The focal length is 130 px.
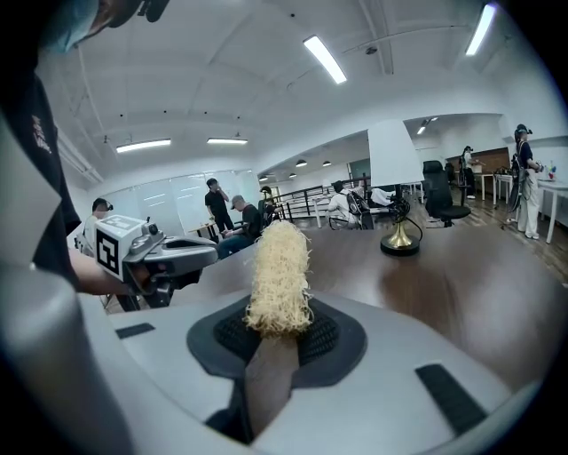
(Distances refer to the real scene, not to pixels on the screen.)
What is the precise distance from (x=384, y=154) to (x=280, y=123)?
485.1cm

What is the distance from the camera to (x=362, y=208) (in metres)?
2.06

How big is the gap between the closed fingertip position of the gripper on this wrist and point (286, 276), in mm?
23

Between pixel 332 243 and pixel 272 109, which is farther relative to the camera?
pixel 272 109

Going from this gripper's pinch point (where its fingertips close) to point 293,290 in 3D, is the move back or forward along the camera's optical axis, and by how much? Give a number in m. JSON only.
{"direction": "back", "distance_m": 0.020}

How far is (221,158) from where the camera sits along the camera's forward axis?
4323 millimetres

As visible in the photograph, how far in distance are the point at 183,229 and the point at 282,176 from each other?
13.756 ft

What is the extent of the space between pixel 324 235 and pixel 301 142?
4.09 metres

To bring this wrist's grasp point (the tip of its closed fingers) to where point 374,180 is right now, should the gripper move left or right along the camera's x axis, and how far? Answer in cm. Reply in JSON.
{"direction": "right", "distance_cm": 28.2}

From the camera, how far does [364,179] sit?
3.18 m

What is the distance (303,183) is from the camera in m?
5.22

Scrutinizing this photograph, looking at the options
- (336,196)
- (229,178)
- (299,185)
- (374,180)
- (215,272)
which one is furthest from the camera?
(299,185)

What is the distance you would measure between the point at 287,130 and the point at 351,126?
6.619ft

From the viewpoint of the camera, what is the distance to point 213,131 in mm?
3600

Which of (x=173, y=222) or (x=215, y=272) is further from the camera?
(x=173, y=222)

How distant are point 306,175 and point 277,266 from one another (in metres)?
5.45

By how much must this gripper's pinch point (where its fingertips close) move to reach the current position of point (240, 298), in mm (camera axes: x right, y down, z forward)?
(-23, -2, -23)

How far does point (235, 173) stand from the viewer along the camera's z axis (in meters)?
4.73

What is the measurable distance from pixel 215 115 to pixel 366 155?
4.89 meters

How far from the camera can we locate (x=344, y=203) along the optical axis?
7.143ft

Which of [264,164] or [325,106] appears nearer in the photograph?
[325,106]

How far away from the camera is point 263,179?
211.26 inches

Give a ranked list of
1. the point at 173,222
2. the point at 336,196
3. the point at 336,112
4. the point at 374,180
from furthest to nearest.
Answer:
the point at 173,222 > the point at 336,112 > the point at 336,196 > the point at 374,180

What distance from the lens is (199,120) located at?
112.93 inches

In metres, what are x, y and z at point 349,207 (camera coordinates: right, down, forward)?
(1.134, -0.282, 2.150)

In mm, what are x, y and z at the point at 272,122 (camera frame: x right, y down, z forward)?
(-399, -3617, 4078)

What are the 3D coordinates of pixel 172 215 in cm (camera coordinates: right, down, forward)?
(-321.2, -24.3, 323.2)
